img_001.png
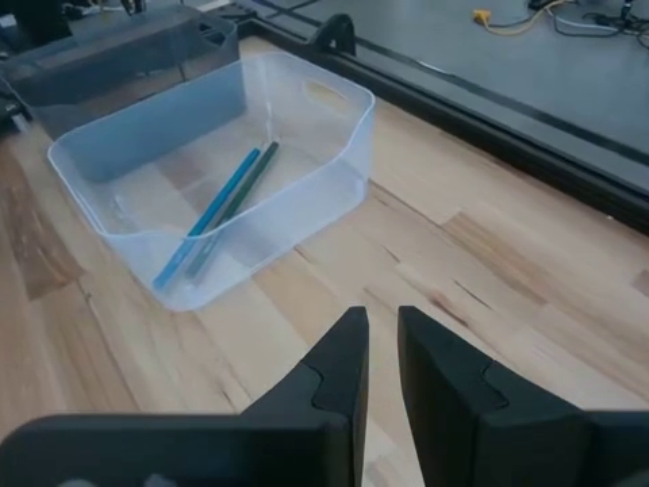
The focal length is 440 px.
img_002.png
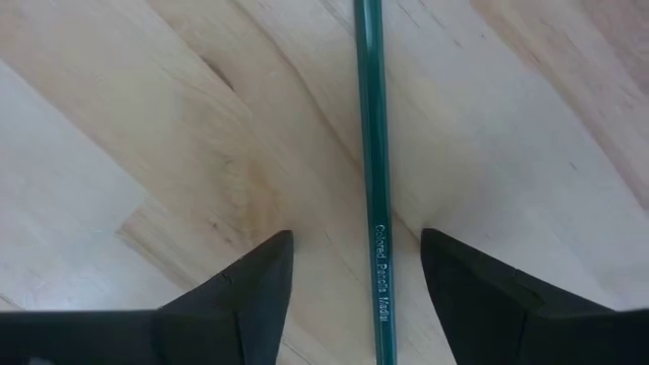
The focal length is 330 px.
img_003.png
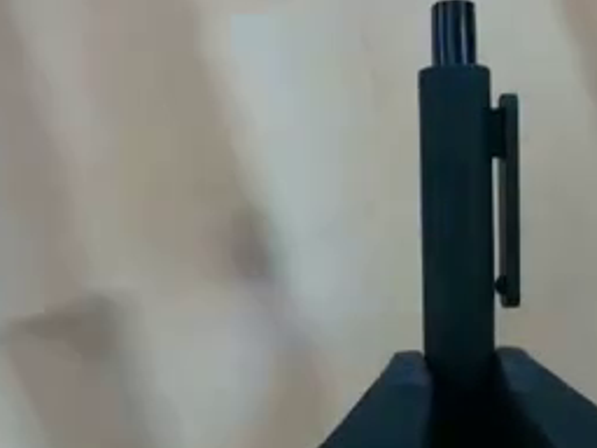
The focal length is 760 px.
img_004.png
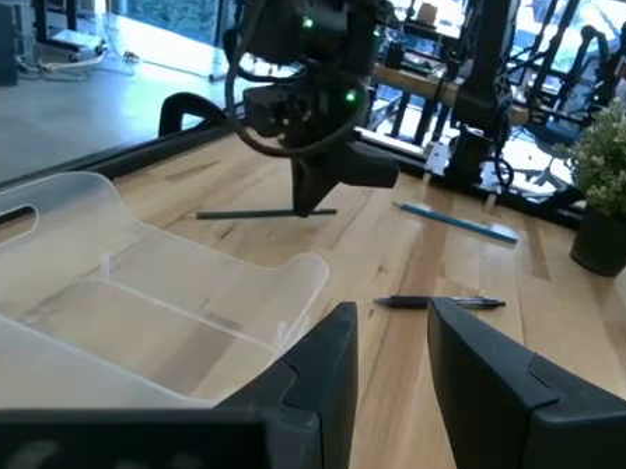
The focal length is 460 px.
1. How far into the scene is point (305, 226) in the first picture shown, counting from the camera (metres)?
0.317
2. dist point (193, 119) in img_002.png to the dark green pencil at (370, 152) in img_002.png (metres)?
0.055
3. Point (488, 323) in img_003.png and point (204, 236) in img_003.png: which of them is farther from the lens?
point (204, 236) in img_003.png
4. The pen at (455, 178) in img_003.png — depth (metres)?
0.100
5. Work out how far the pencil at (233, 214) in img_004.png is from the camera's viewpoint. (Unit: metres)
0.489
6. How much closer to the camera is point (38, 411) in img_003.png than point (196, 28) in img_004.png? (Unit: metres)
4.357
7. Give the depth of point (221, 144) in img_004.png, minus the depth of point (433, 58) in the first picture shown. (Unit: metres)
-1.797
